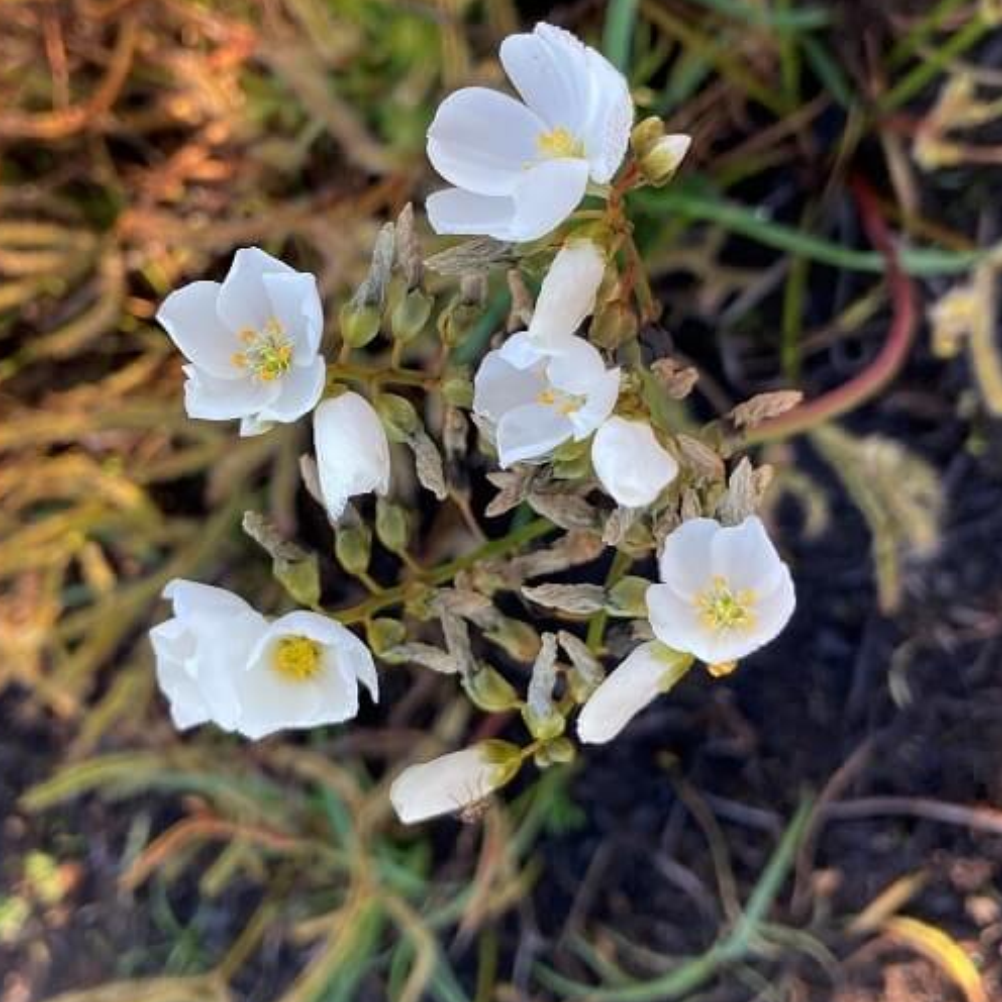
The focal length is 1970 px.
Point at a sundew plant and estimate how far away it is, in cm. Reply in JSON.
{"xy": [504, 423], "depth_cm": 22.7}
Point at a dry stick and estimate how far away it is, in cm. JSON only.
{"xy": [964, 817], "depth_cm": 38.2}
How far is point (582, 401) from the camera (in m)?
0.226
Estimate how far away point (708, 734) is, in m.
0.382
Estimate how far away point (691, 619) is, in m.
0.227
